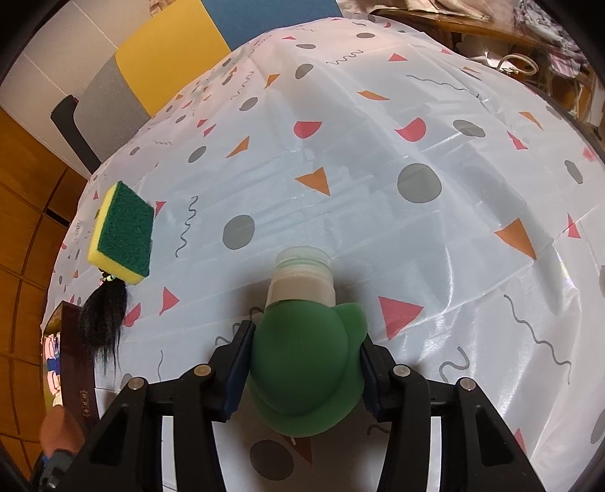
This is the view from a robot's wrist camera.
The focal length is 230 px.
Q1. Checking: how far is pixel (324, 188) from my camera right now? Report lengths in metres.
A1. 0.165 metres.

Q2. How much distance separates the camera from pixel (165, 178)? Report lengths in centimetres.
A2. 26.8 centimetres.

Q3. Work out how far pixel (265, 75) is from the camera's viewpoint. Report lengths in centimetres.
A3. 25.8 centimetres.

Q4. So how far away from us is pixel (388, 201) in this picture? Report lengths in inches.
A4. 5.5 inches.

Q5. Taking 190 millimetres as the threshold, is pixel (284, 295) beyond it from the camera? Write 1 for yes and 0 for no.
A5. 0

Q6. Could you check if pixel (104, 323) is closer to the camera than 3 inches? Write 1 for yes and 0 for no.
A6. 0

